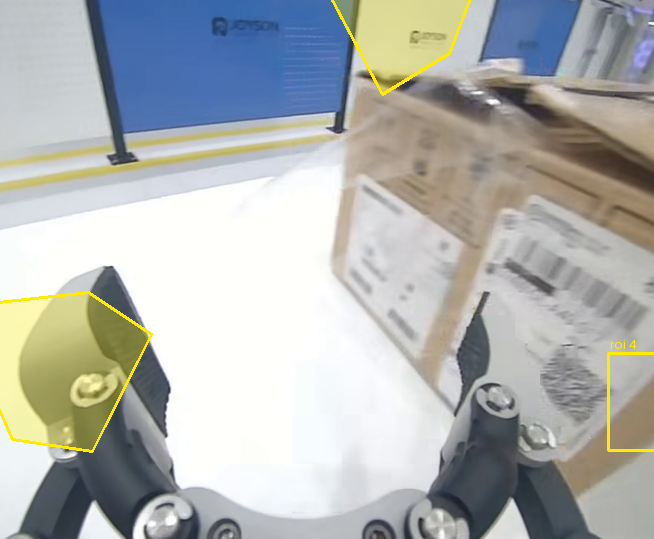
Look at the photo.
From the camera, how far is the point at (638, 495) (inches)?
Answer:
8.0
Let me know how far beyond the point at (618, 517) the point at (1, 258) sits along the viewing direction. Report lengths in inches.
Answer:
4.2
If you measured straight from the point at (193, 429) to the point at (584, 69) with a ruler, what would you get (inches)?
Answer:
229.1
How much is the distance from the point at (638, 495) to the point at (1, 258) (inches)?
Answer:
19.5
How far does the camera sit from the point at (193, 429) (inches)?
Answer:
8.1
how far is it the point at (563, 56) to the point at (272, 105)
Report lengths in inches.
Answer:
136.2
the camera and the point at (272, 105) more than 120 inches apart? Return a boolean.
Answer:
false
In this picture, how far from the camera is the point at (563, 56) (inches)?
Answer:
154.7
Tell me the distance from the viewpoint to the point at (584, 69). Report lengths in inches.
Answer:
175.2
